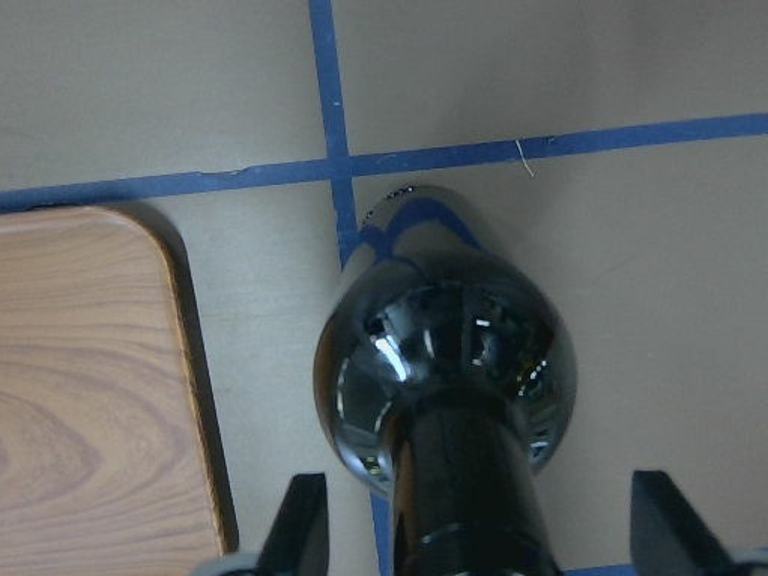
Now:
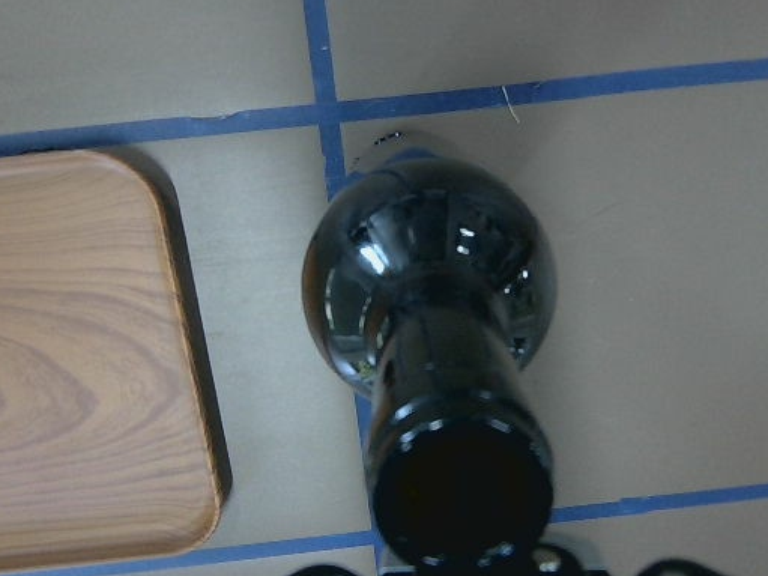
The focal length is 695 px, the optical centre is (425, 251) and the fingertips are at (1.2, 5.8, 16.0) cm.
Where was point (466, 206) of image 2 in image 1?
[481, 298]
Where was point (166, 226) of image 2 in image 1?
[175, 282]
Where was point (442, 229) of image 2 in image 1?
[458, 327]
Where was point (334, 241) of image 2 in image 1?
[349, 329]
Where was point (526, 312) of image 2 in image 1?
[546, 401]
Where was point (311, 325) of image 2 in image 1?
[321, 415]
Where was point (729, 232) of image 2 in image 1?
[749, 286]
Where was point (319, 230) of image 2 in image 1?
[334, 317]
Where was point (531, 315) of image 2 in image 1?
[551, 405]
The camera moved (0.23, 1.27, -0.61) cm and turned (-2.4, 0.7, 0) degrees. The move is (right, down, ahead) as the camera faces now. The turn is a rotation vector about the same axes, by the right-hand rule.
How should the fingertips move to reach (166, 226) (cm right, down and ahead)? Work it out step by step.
Match in image 1: (175, 282)
Lens distortion: small
Corrected for the turn = (175, 282) rotated by (2.4, -0.7, 0) degrees = (166, 253)
Shift in y = 253 - 226 = 27 px
Pixels from centre = 253 - 251 = 2 px
Depth = (focal length * move down - pixels from centre * move ahead) / shift = (695 * 1.27 - 2 * (-0.61)) / 27 = (882.65 - (-1.22)) / 27 = 883.87 / 27 = 32.7 cm
Right of the camera = (x - centre x) * depth / focal length = (166 - 425) * 32.7 / 695 = -12.2 cm
Down from the camera = (y - centre y) * depth / focal length = (226 - 251) * 32.7 / 695 = -1.2 cm
From the fingertips = (right, down, depth) - fingertips = (-12.2, -1.2, 32.7) - (1.2, 5.8, 16.0) = (-13.4, -7.0, 16.7) cm
If I closed now, would that point be between the fingertips? no
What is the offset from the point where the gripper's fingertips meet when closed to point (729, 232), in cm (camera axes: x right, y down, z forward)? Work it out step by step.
Match in image 1: (749, 286)
Lens distortion: small
Corrected for the turn = (749, 286) rotated by (2.4, -0.7, 0) degrees = (738, 257)
Shift in y = 257 - 232 = 25 px
Pixels from centre = 257 - 251 = 6 px
Depth = (focal length * move down - pixels from centre * move ahead) / shift = (695 * 1.27 - 6 * (-0.61)) / 25 = (882.65 - (-3.66)) / 25 = 886.31 / 25 = 35.5 cm
Right of the camera = (x - centre x) * depth / focal length = (729 - 425) * 35.5 / 695 = 15.5 cm
Down from the camera = (y - centre y) * depth / focal length = (232 - 251) * 35.5 / 695 = -1.0 cm
From the fingertips = (right, down, depth) - fingertips = (15.5, -1.0, 35.5) - (1.2, 5.8, 16.0) = (14.3, -6.8, 19.5) cm
If I closed now, would that point be between the fingertips? no
